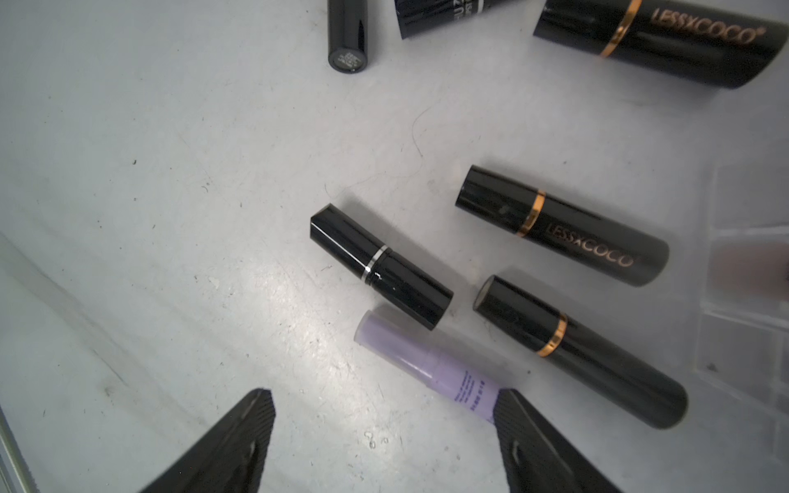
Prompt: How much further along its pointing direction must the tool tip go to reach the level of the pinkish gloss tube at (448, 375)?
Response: about 2.4 cm

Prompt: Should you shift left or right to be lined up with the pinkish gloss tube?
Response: right

